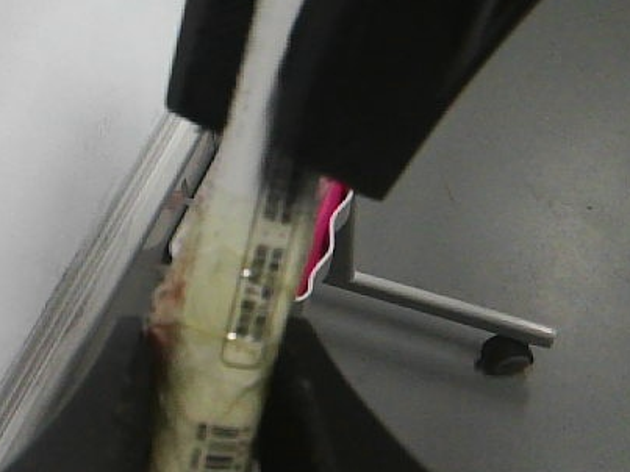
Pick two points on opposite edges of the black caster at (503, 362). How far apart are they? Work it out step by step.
Real span: about 5.6 cm
Edge pixels: (499, 376), (512, 337)
Span in pixels = sqrt((512 - 499)^2 + (376 - 337)^2) = 41 px
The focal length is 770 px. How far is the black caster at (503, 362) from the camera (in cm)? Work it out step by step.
Depth = focal length * real span / span in pixels = 770 * 5.6 / 41 = 105.2 cm
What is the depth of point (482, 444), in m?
1.009
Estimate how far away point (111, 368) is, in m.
0.095
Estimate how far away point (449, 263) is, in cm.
114.7
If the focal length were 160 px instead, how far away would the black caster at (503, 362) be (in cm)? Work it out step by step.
Depth = focal length * real span / span in pixels = 160 * 5.6 / 41 = 21.9 cm
